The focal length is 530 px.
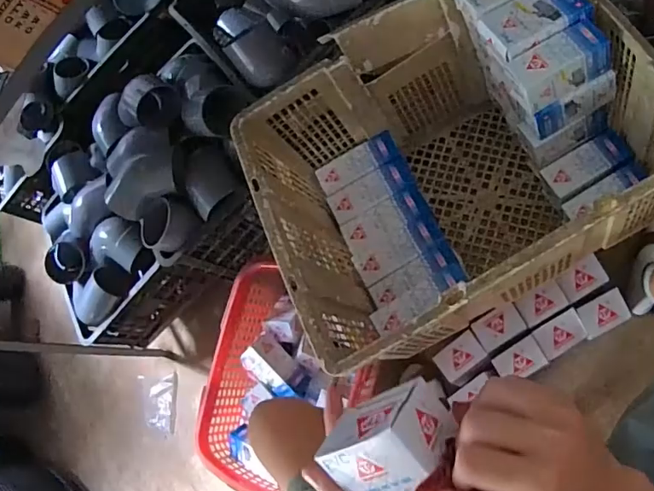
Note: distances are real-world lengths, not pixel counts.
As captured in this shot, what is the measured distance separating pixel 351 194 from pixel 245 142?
19.3 cm

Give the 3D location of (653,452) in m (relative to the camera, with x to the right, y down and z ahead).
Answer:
(0.341, 0.207, 0.437)

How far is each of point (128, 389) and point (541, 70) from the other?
1309 millimetres

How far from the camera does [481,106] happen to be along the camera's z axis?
80.3 cm

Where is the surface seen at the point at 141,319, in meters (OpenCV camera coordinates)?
(-0.422, 0.154, 1.125)

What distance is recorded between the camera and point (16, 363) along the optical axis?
1.416 meters

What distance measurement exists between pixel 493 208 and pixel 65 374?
1.332 m

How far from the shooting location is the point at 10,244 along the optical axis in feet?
5.657

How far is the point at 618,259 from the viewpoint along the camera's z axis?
881 millimetres

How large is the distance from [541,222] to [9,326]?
1.832 meters

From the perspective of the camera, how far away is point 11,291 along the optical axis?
1703 mm

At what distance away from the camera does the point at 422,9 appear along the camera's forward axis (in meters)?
0.640

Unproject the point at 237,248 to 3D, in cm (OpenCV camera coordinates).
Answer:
(-18.1, 0.3, 105.1)

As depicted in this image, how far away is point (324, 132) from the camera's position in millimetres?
763

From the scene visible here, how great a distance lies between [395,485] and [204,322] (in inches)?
41.49

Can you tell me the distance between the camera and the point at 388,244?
0.729 m

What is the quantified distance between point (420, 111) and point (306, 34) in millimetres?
309

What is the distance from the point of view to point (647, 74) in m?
0.489
